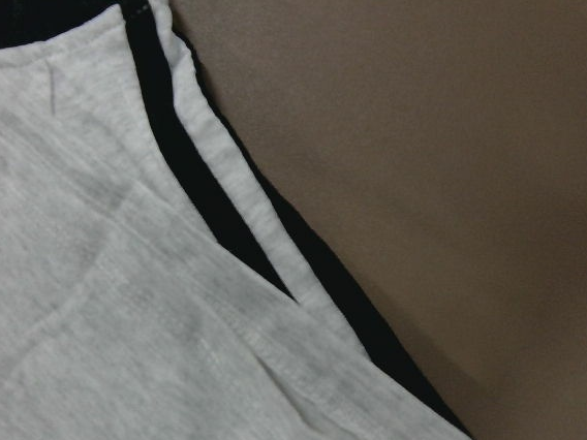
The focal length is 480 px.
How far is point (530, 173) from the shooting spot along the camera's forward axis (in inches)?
6.13

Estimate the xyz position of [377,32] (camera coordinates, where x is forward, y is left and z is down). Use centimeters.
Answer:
(16.3, -2.9, -6.4)

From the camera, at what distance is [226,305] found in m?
0.153

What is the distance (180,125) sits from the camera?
0.530 feet

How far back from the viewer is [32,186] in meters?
0.164

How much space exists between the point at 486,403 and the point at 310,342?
0.058 meters

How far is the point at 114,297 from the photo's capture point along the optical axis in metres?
0.158

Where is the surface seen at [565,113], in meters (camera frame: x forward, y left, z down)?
(0.157, -0.089, -0.035)

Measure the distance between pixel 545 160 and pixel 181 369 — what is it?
0.136 m

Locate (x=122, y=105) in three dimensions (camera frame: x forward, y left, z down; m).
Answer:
(0.165, 0.059, -0.039)

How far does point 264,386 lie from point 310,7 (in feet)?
0.420

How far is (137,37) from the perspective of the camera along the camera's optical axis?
16.6cm

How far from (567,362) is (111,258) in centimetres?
15.1

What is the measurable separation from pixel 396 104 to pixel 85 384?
0.139 meters

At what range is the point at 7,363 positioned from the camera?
0.159 meters

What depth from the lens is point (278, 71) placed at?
16.4 centimetres

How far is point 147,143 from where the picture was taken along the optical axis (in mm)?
162

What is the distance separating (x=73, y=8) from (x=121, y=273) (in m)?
0.096
